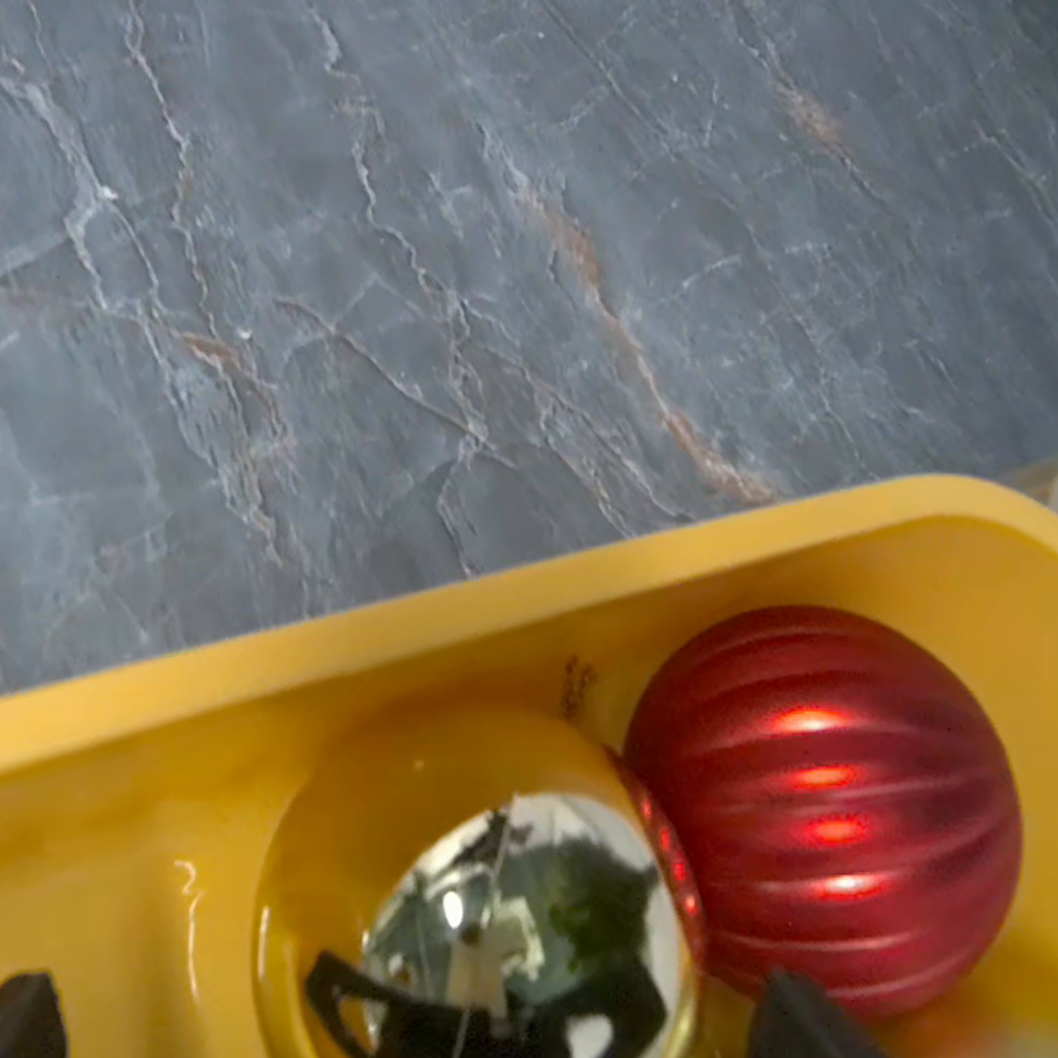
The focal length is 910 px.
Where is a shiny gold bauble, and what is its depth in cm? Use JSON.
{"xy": [477, 964], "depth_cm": 10.1}
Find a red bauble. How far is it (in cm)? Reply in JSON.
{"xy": [812, 744], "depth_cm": 12.7}
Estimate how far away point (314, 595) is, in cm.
15.8
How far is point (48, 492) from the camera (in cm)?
14.7
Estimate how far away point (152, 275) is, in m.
0.164
